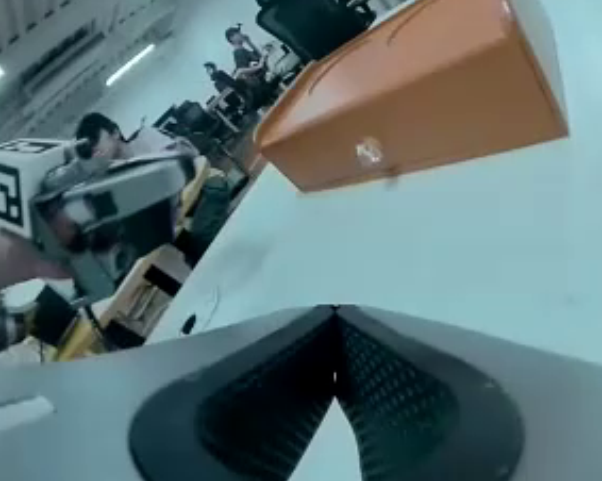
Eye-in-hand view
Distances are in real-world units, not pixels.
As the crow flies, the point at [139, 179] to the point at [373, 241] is 18.2 centimetres.
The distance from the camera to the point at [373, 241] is 23.1 centimetres.
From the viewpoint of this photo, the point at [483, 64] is 14.0 centimetres away.
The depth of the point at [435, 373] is 6.9 centimetres.
